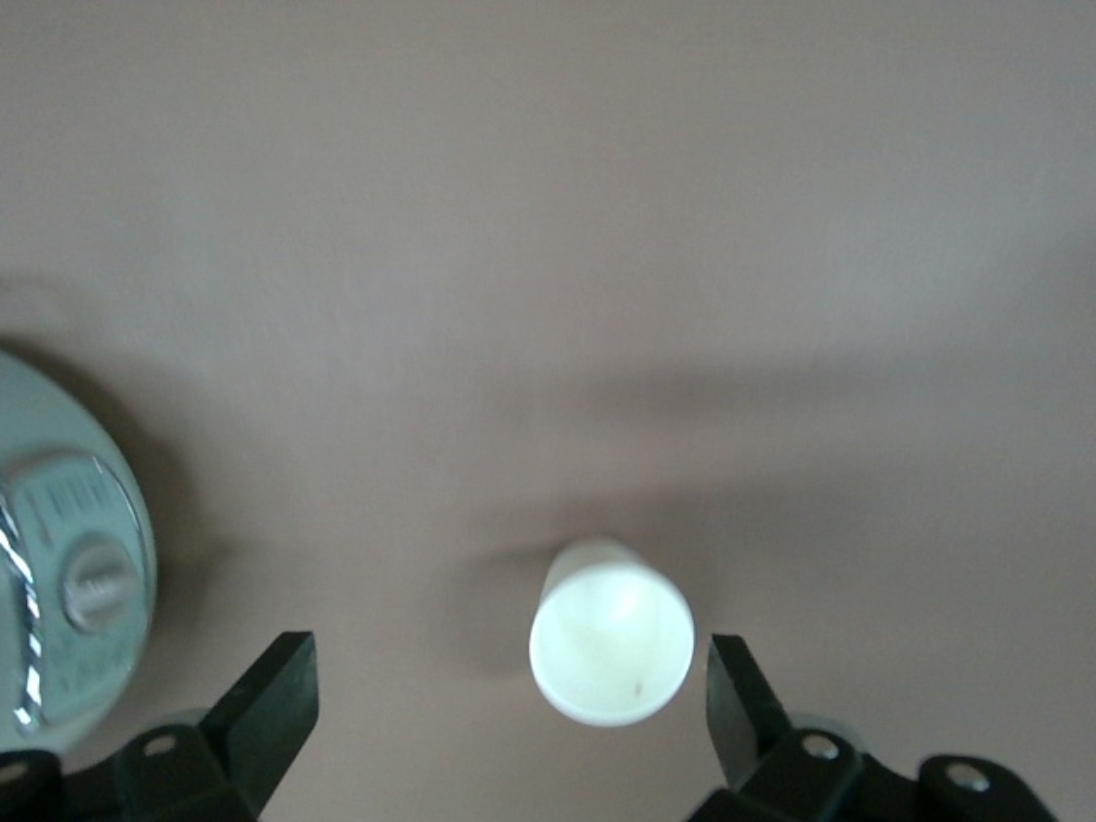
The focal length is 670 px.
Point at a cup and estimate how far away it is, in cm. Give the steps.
Position in the image: (610, 637)
Opposite edges: (537, 614), (690, 657)
Size in pixels = √((690 - 537)² + (657 - 614)²) = 159 px
True size ≈ 7.6 cm
Distance = focal length · true size / size in pixels = 670 · 7.6 / 159 = 32.0 cm
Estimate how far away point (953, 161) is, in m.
0.380
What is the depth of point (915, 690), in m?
0.409
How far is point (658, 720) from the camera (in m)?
0.403
